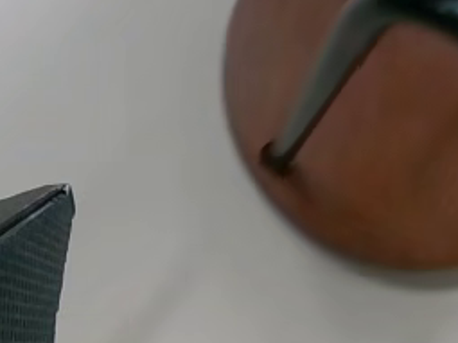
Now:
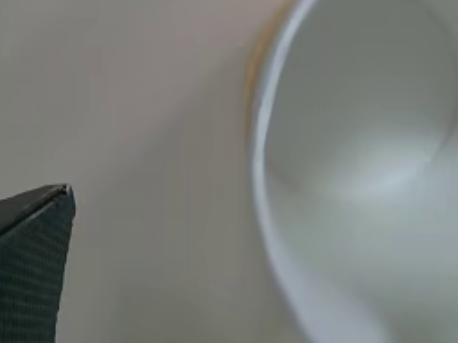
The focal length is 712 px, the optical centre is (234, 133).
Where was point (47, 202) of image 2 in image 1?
on the gripper
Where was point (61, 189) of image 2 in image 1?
on the gripper
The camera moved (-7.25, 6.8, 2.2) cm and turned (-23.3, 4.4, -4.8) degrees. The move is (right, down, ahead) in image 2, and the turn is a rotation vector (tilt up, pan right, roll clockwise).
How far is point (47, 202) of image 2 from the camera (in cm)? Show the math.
In image 1: it moves with the camera, so can't triangulate
Estimated depth ≈ 9.2 cm
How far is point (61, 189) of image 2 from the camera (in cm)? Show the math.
In image 1: it moves with the camera, so can't triangulate
Estimated depth ≈ 9.8 cm
